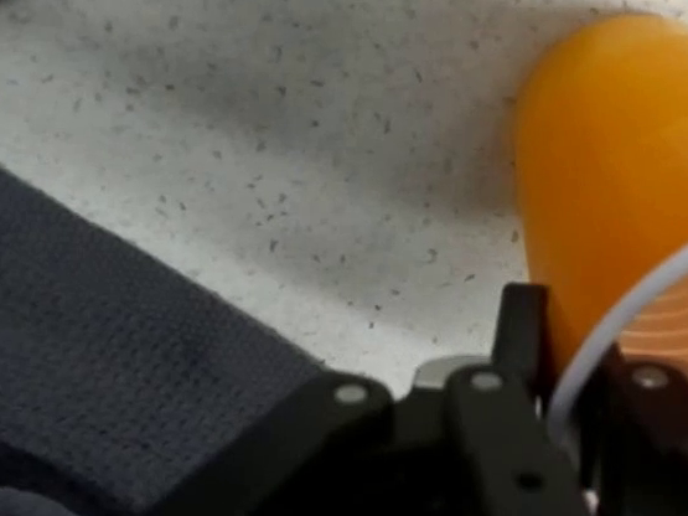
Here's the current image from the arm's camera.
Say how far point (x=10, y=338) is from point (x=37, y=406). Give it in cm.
2.2 centimeters
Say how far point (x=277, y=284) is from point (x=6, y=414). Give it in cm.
8.9 centimeters
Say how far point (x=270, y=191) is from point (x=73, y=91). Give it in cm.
5.8 centimeters
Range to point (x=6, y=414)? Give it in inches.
10.7 inches
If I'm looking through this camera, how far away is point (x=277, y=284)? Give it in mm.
269 millimeters
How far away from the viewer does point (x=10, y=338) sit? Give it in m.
0.264 meters
